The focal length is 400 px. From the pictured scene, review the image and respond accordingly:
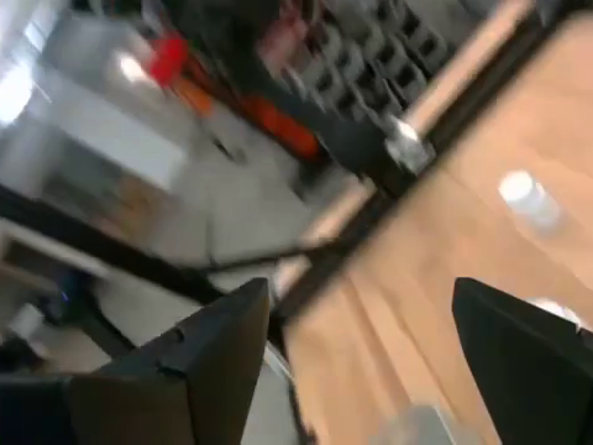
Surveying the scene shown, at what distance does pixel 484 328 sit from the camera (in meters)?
0.09

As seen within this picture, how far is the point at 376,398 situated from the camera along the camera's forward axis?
0.53m

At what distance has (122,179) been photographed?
4.98m

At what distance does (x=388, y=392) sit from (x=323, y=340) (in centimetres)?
18.2

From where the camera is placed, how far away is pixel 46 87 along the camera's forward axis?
4.53 m

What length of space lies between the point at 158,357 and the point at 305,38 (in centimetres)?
226.6

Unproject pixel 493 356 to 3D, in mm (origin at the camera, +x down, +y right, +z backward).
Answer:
(28, 42, -81)

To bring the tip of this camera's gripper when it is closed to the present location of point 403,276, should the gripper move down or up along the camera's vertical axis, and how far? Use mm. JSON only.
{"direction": "down", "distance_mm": 62}

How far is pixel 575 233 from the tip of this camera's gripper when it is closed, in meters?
0.42

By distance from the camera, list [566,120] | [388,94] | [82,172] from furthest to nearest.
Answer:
[82,172], [388,94], [566,120]

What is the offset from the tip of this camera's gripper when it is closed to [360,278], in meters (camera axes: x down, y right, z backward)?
(0.078, 0.093, -0.576)

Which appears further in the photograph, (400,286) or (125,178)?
(125,178)

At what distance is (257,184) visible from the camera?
4.07 meters

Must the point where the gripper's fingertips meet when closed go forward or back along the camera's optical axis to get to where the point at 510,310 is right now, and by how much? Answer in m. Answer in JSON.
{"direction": "back", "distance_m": 0.029}

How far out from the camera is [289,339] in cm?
76.4

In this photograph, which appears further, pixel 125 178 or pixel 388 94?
pixel 125 178

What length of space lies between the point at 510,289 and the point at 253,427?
1.674 ft

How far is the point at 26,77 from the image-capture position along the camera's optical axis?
4458 mm

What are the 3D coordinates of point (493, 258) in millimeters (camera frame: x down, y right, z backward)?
(46, 247, -486)

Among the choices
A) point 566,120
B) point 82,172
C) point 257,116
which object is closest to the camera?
point 566,120

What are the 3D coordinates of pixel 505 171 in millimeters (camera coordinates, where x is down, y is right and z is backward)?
(-71, 291, -538)

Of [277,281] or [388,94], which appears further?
[388,94]

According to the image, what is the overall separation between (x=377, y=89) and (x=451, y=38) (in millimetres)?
704

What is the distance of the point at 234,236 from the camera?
385.7cm

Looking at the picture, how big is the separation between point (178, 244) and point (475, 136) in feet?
15.04

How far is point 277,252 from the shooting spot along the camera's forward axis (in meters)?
0.72

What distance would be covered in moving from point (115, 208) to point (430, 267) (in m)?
5.14
